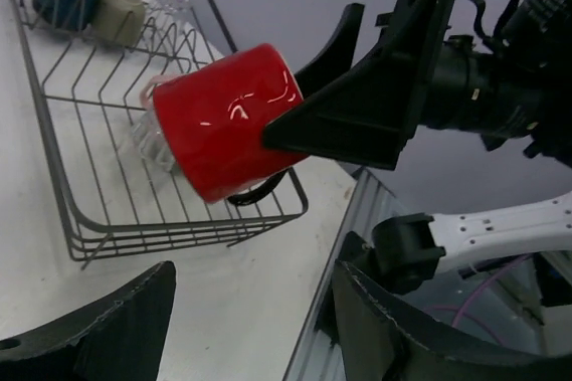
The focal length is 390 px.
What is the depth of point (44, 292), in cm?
34.2
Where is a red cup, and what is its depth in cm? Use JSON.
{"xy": [225, 120], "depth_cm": 23.1}
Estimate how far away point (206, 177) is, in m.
0.24
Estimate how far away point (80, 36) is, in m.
0.49
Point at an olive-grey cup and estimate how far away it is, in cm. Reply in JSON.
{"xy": [120, 12], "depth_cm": 48.3}
